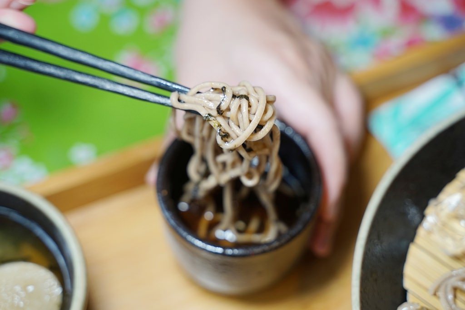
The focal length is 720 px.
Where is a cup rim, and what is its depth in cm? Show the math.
Pixel: (246, 248)
Edge pixels: (165, 218), (322, 191)
Apparent size = √((322 − 165)² + (218 − 191)²) = 159 px
True size ≈ 7.8 cm
Distance = focal length × true size / apparent size = 720 × 7.8 / 159 = 35.3 cm
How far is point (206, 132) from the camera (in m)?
0.35
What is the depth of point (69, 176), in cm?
43.1
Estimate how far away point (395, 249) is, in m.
0.33
